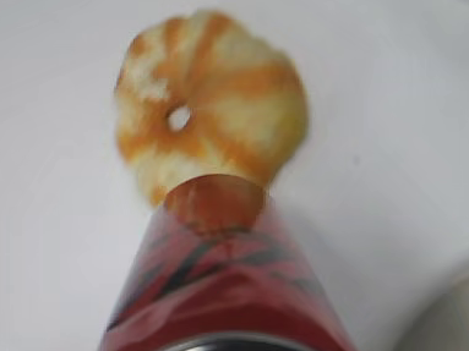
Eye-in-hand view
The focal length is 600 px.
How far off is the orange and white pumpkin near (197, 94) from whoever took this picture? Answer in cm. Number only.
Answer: 31.6
